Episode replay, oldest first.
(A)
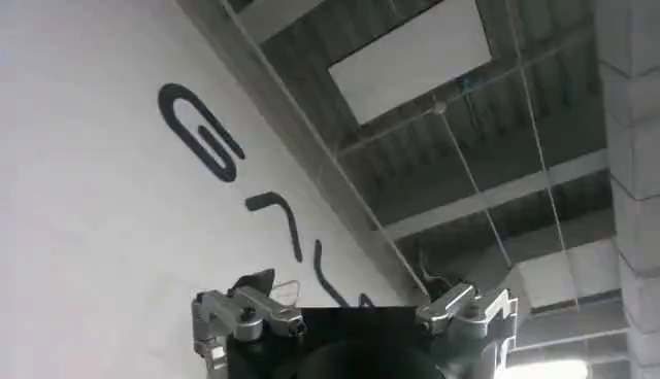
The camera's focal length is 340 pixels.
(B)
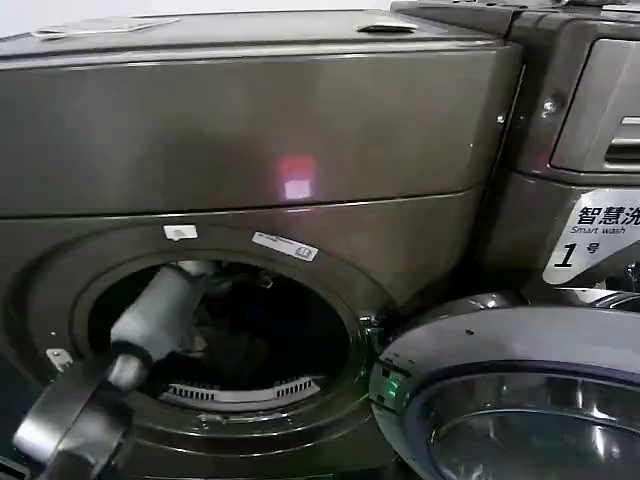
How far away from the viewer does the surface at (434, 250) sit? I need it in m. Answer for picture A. Seen from the camera, the surface at (434, 250) lies at a depth of 3.86 metres.
